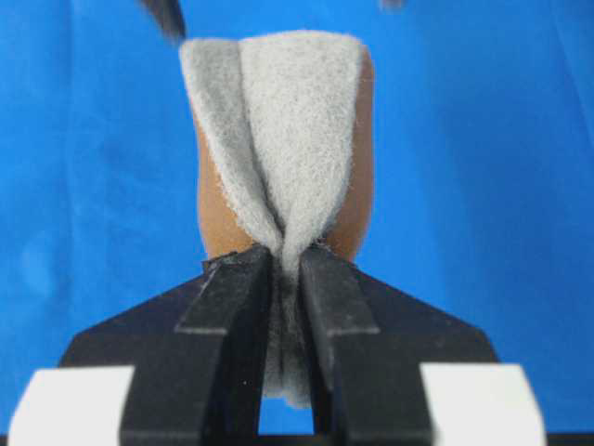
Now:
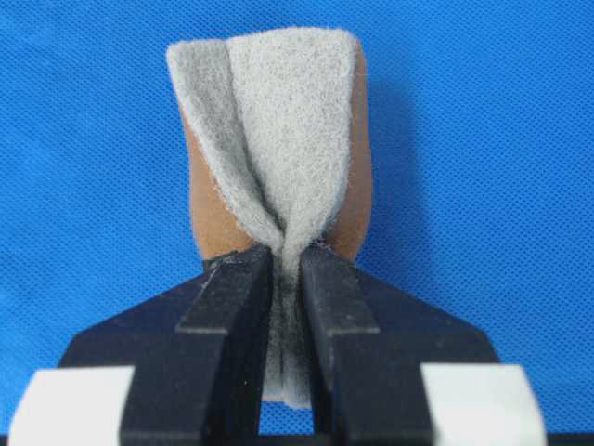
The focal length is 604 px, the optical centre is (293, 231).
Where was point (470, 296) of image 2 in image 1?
hidden
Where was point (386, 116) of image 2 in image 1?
hidden
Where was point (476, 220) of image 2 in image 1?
hidden
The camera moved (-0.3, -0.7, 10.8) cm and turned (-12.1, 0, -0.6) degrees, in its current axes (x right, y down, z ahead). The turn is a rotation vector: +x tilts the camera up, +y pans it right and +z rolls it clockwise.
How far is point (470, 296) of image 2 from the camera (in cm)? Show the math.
In image 1: hidden, so can't triangulate
Estimated depth ≈ 17.8 cm
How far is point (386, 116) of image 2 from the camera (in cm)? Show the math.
In image 1: hidden, so can't triangulate
Estimated depth ≈ 18.8 cm
